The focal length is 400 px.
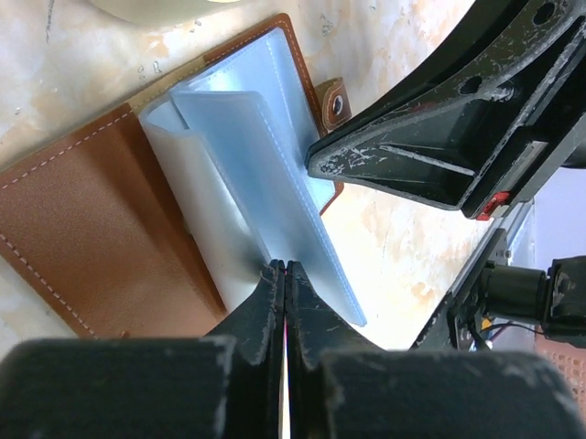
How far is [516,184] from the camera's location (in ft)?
0.608

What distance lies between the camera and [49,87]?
0.121 meters

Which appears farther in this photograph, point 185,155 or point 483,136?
point 483,136

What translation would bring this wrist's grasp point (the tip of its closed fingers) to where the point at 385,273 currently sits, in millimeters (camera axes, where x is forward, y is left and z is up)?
(152, -72, -22)

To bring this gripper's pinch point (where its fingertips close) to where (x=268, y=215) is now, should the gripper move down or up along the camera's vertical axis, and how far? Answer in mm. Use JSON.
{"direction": "up", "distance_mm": 21}

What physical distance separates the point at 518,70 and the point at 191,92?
12.3cm

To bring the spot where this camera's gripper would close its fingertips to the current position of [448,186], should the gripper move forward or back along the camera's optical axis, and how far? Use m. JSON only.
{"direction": "forward", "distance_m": 0.056}

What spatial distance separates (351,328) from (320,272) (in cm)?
5.7

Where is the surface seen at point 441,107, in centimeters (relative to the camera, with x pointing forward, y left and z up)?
(16.8, -6.3, 4.7)

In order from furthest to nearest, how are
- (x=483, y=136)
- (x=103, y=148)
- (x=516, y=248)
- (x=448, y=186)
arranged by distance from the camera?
(x=516, y=248), (x=448, y=186), (x=483, y=136), (x=103, y=148)

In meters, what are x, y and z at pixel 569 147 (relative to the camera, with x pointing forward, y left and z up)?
(0.168, -0.117, 0.030)

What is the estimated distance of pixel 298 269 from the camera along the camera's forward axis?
13.5 centimetres

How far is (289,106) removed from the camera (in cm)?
19.3

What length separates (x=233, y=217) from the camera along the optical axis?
139mm

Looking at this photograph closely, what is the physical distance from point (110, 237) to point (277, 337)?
0.086 metres

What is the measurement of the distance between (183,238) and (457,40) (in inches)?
5.83

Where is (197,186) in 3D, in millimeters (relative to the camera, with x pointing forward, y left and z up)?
(136, 33, 12)

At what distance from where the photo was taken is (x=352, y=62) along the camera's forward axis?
9.69 inches

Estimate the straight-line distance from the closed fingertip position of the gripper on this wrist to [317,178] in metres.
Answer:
0.075

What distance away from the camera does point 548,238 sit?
2.399ft

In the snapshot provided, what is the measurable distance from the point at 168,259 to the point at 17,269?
53 mm

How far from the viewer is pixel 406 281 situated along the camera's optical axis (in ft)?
1.087

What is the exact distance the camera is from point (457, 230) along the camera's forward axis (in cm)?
41.7

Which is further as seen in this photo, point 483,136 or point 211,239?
point 483,136

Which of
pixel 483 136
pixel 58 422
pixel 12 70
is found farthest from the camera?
pixel 483 136

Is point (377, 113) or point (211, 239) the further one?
point (377, 113)

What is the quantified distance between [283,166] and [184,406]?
9.7 cm
